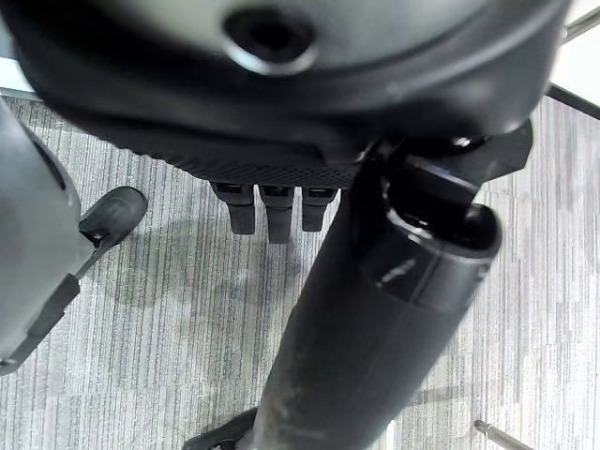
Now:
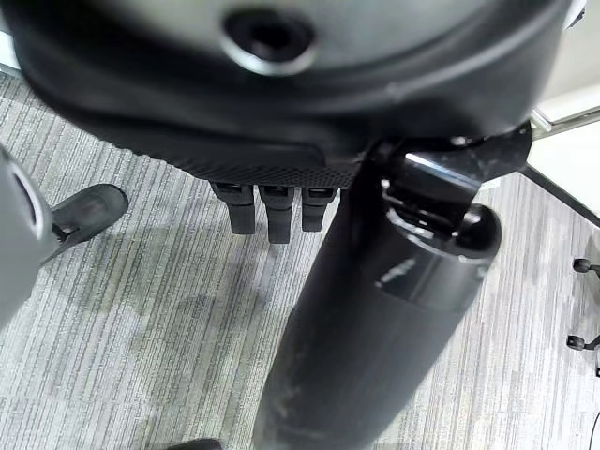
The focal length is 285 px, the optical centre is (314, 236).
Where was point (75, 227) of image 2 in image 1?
[104, 232]
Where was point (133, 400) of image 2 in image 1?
[193, 380]
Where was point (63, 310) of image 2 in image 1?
[112, 311]
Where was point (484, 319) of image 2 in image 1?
[520, 255]
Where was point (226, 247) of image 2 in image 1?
hidden
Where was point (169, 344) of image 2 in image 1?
[214, 326]
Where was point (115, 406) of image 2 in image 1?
[178, 388]
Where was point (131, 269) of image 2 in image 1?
[165, 263]
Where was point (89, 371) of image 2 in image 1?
[148, 361]
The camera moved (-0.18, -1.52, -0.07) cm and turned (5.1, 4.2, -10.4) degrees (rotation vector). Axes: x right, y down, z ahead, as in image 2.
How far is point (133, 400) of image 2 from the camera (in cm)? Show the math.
In image 1: (193, 380)
Lens distortion: small
Without the rotation = (193, 380) rotated by (-5.1, -4.2, 10.4) degrees = (132, 391)
Shift in y = 391 - 400 = -9 px, too small to triangulate
Depth ≈ 47.0 cm
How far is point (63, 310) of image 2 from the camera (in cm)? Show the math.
In image 1: (112, 311)
Lens distortion: small
Without the rotation = (112, 311) rotated by (-5.1, -4.2, 10.4) degrees = (60, 301)
Shift in y = 301 - 310 = -9 px, too small to triangulate
Depth ≈ 43.9 cm
